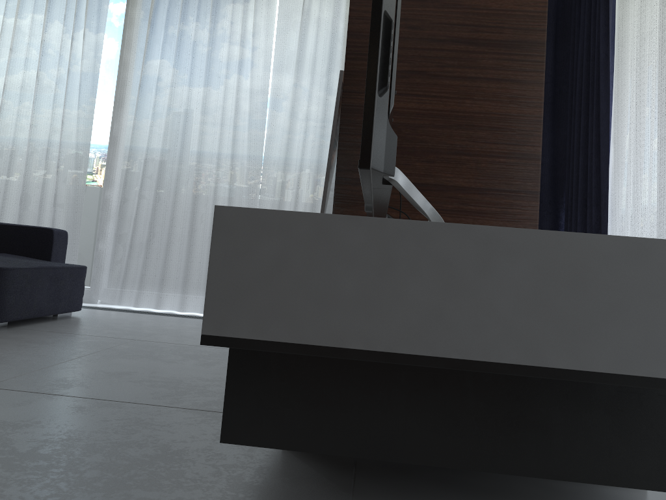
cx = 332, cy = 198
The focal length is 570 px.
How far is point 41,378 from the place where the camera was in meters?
1.80

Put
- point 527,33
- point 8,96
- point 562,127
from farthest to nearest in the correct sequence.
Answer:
point 8,96 → point 562,127 → point 527,33

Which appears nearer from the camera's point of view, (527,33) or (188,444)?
(188,444)

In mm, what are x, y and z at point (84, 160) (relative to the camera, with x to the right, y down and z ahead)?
(-1814, -278, 4190)

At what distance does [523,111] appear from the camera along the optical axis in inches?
88.8

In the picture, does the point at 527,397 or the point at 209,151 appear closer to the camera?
the point at 527,397

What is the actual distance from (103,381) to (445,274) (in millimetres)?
1436

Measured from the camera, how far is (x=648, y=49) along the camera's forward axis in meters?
2.97

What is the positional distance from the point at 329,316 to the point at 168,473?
576mm

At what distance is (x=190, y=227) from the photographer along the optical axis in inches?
157

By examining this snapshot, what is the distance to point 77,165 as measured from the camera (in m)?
4.18

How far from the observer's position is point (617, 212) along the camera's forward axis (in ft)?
10.3

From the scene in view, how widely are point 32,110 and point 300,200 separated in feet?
6.89

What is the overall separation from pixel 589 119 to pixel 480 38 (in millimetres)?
1485

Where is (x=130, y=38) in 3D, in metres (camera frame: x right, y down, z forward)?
(-1.49, -1.17, 4.22)

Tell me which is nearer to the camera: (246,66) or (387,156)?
(387,156)

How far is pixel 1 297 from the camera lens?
104 inches

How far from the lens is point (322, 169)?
397 centimetres

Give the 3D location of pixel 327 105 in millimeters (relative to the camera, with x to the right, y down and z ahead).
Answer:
(-39, -652, 4009)

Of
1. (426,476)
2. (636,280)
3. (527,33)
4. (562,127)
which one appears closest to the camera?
(636,280)

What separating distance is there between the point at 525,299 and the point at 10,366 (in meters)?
1.81

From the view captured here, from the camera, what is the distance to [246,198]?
4020mm

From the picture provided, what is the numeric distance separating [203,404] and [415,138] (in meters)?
1.25
